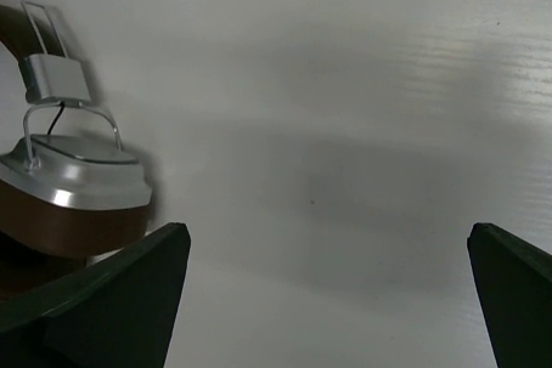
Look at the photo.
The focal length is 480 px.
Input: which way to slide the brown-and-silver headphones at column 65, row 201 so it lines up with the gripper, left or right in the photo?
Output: right
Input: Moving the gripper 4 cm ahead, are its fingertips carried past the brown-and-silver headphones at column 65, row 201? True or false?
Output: false
